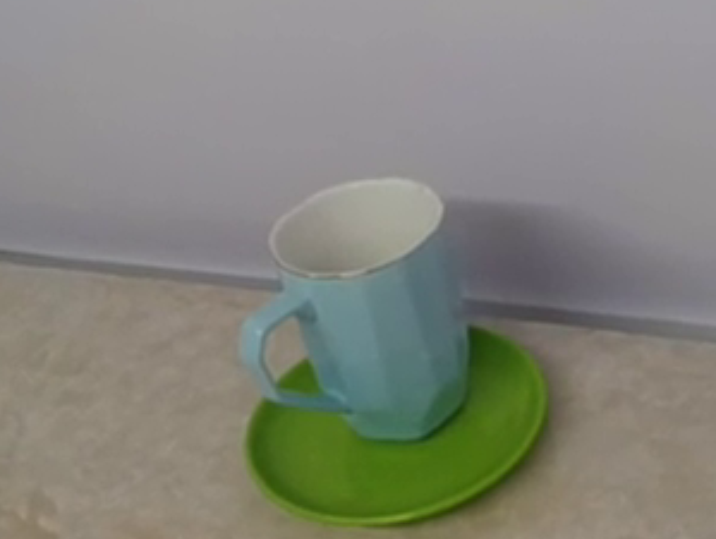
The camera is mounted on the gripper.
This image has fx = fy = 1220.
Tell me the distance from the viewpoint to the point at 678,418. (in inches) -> Roughly 22.6 inches.
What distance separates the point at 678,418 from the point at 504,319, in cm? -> It comes to 13.7 centimeters.
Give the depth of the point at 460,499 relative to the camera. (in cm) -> It's 53.7 centimeters away.
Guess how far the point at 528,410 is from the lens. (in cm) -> Looks like 58.0 centimeters.
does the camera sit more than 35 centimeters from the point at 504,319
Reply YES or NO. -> YES
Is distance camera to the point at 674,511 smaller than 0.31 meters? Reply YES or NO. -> NO
